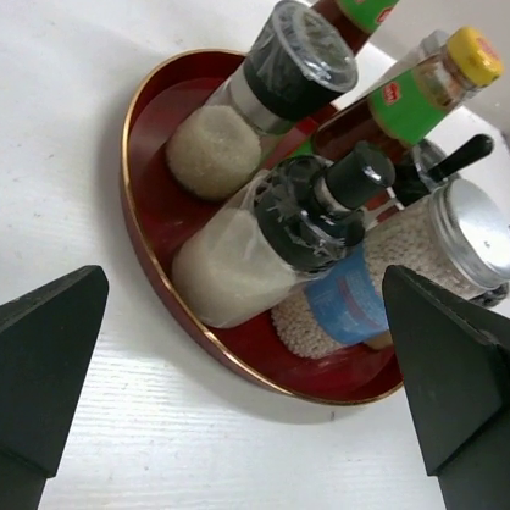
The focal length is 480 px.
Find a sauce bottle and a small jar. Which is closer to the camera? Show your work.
Sauce bottle: at (409, 104), depth ≈ 26.0 cm
Small jar: at (453, 236), depth ≈ 22.6 cm
Depths: 22.6 < 26.0
Answer: small jar
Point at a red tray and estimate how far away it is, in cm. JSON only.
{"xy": [162, 216], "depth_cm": 31.3}
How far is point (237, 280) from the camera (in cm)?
25.7
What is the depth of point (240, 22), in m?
0.487
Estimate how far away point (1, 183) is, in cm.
25.9
